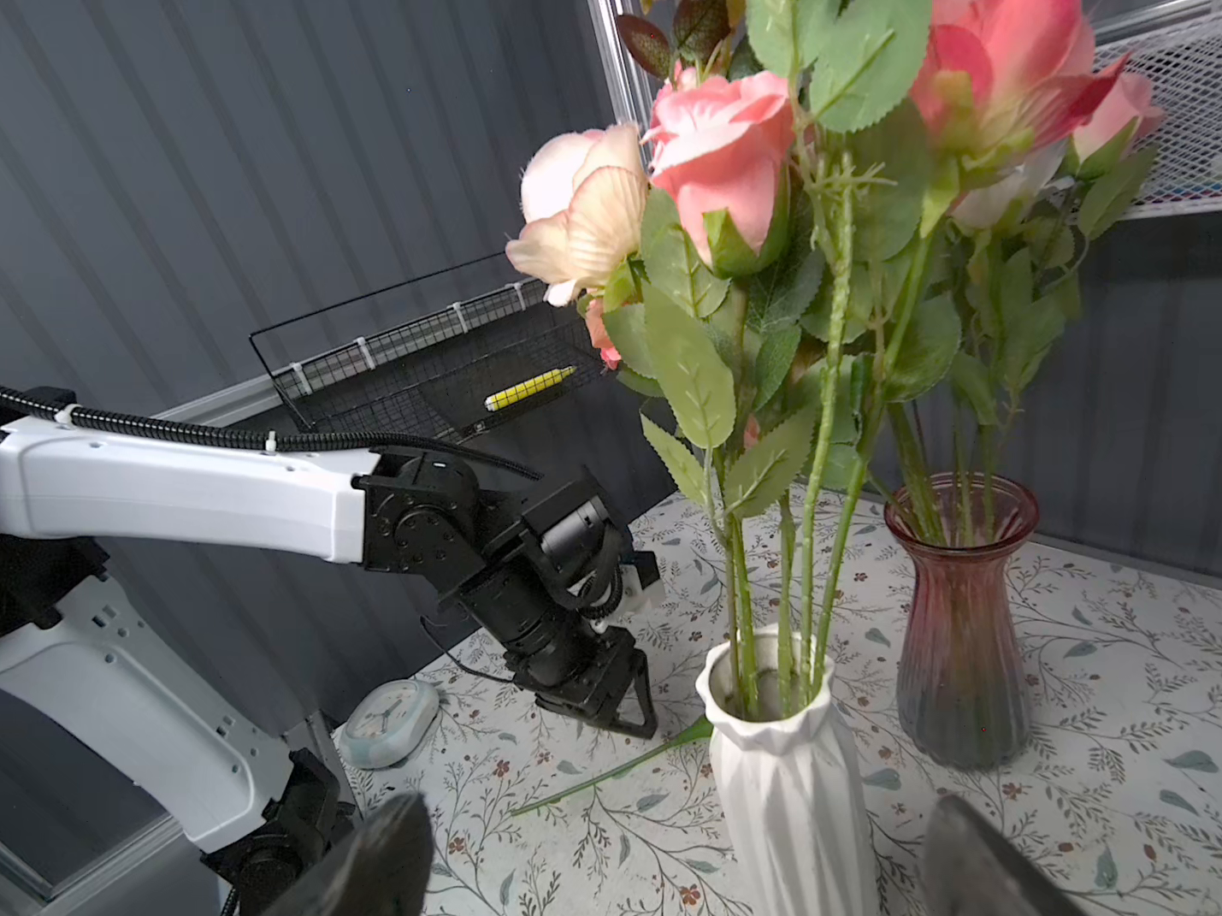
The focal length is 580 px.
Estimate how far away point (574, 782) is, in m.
0.561
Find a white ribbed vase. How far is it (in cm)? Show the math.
Position in the image: (794, 826)
Edges: (729, 836), (865, 808)
Size in the image = sqrt((865 - 729)**2 + (836 - 808)**2) = 139 px
Actual size ~ 7.4 cm
Depth = focal length * actual size / size in the image = 580 * 7.4 / 139 = 30.9 cm
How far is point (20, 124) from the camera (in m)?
0.504
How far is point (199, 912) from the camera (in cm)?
55.3
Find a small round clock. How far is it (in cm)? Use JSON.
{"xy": [387, 719], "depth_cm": 66.3}
